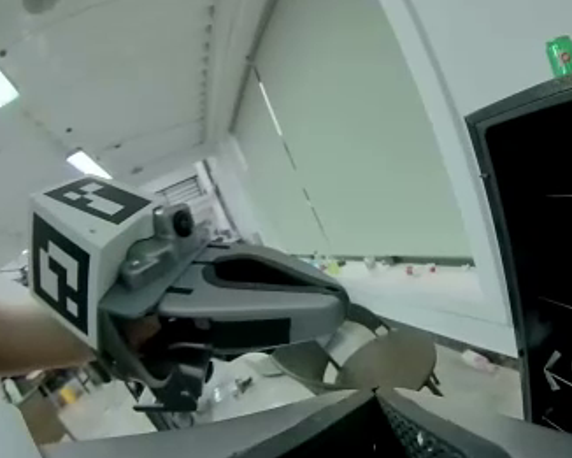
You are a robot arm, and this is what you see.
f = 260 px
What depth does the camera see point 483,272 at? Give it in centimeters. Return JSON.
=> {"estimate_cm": 78.1}
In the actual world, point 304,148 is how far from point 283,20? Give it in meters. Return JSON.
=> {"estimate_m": 0.946}
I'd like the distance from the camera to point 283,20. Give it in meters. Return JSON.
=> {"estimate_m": 1.704}
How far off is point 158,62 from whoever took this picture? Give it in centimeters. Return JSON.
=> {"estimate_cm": 233.7}
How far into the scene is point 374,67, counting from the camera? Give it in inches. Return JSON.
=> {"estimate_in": 45.7}
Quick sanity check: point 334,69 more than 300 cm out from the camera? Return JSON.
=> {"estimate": false}
